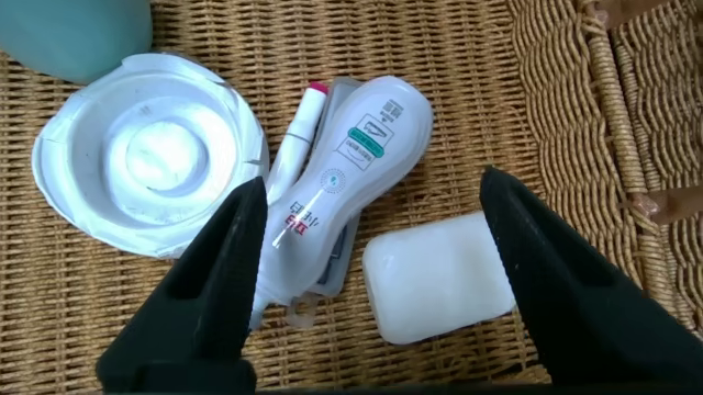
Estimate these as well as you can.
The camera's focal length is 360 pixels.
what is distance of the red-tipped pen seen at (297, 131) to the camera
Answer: Around 20.4 centimetres.
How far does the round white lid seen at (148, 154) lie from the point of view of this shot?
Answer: Around 18.5 centimetres.
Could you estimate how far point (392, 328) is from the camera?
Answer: Around 19.0 centimetres.
